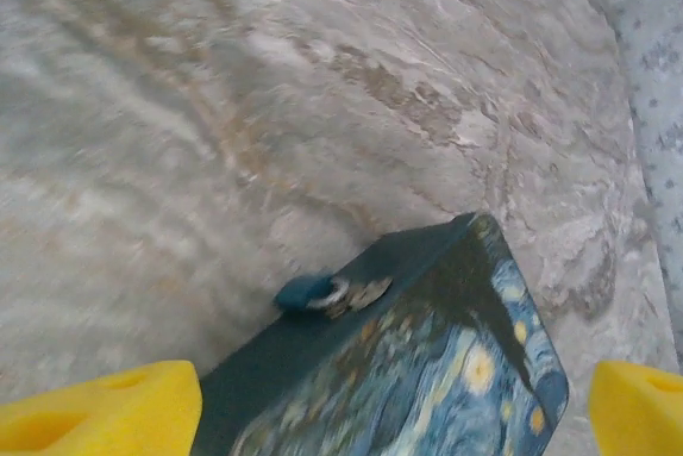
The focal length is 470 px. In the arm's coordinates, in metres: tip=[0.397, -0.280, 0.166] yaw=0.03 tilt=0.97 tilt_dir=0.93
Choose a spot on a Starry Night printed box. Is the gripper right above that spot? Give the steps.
Starry Night printed box: pixel (430, 392)
Going straight down, the gripper lands at: (163, 359)
Error right in the picture ≈ 0.089 m
Error up in the picture ≈ -0.013 m
Picture right, in the arm's axes = (cos(yaw), sin(yaw)) = (cos(0.03), sin(0.03)) = (1.000, 0.030)
Picture up, in the arm's axes = (-sin(yaw), cos(yaw)) = (-0.030, 1.000)
Move = error right * picture right + error up * picture up = 0.089 * (1.000, 0.030) + (-0.013) * (-0.030, 1.000) = (0.089, -0.010) m
Goal = tip + move = (0.397, -0.280) + (0.089, -0.010) = (0.486, -0.290) m
Length of the move = sqrt(0.089^2 + (-0.010)^2) = 0.090 m
Lined up (within 0.02 m)? 0.090 >= 0.02, so no
